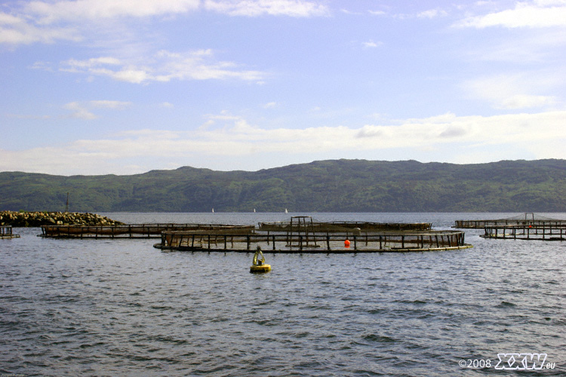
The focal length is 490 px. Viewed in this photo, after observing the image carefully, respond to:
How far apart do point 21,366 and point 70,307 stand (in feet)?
34.3

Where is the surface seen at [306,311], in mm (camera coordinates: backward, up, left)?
(-27094, -6808, -1320)

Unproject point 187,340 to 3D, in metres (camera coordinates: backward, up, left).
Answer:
(-21.02, -6.55, 4.11)

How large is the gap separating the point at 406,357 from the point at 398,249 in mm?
40779

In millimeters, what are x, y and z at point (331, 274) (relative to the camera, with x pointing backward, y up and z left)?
(-42656, -7486, -4254)

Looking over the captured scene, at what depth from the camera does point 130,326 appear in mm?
23203

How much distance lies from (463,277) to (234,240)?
3848cm

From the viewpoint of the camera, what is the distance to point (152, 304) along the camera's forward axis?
93.8 ft

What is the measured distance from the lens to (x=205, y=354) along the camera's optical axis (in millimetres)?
19172

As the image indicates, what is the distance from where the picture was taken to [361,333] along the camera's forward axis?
880 inches

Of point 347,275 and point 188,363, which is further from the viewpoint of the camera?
point 347,275

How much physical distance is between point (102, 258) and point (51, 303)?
87.2ft

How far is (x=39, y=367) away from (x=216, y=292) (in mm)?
15403

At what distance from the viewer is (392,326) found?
2383 centimetres

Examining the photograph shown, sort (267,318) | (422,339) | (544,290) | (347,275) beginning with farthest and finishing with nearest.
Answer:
(347,275), (544,290), (267,318), (422,339)

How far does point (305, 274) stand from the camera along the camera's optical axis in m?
42.3

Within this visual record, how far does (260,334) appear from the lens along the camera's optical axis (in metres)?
22.1

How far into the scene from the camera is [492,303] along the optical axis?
2922 centimetres

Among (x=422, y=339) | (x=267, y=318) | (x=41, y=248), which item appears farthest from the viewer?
(x=41, y=248)

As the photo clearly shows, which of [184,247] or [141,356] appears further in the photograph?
[184,247]

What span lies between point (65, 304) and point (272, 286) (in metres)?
13.7

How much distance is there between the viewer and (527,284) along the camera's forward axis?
3719 centimetres

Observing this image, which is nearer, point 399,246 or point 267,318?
point 267,318
